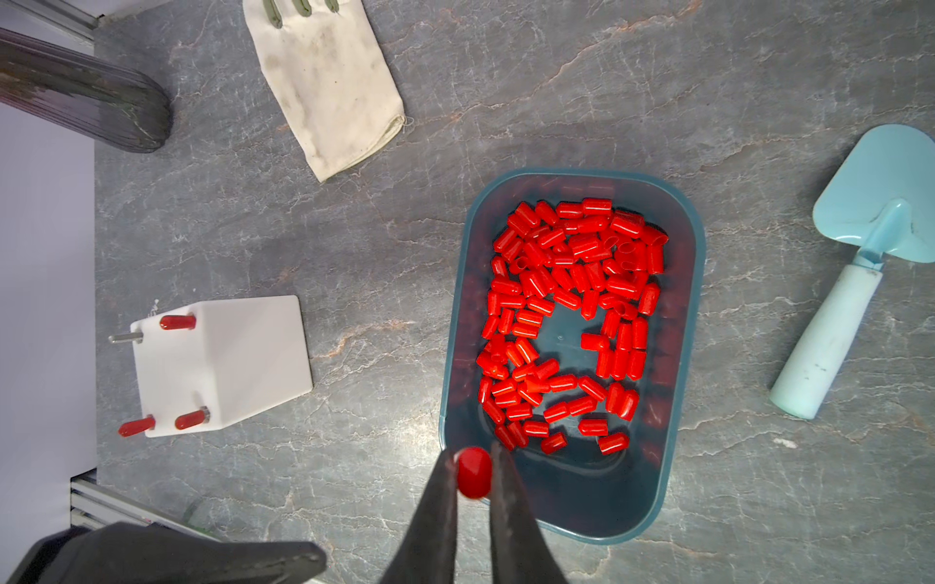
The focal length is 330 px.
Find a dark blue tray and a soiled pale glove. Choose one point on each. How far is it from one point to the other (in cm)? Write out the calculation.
Dark blue tray: at (678, 363), depth ≈ 21.4 cm
Soiled pale glove: at (329, 86), depth ≈ 35.9 cm
Gap in the image plane ≈ 38.2 cm
Depth gap = 35.9 − 21.4 = 14.5 cm
Distance = √(gap in the image plane² + depth gap²) = √(38.2² + 14.5²) = 40.9 cm
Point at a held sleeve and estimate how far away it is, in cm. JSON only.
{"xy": [473, 475], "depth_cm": 9.0}
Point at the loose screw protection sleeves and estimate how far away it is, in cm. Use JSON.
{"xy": [556, 283], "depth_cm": 29.1}
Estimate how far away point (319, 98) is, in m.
0.359
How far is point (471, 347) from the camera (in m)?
0.293
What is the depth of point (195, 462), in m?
0.467
